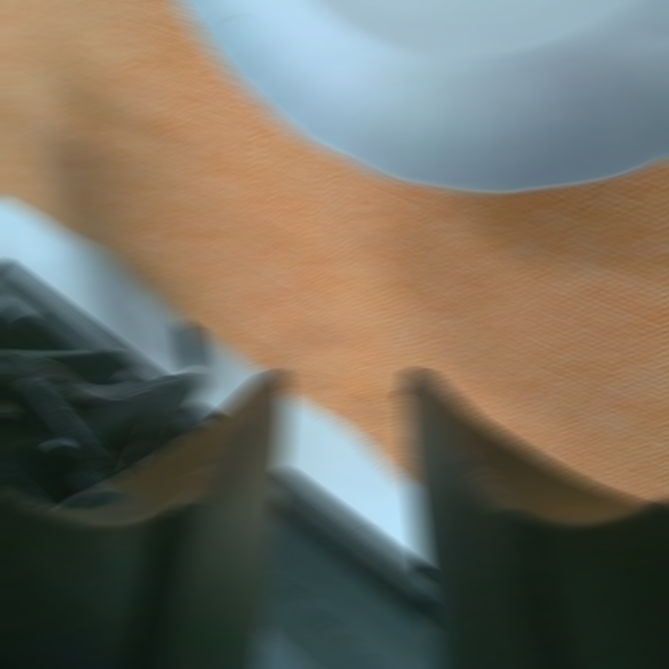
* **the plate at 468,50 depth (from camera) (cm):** 14.7
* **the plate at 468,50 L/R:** right
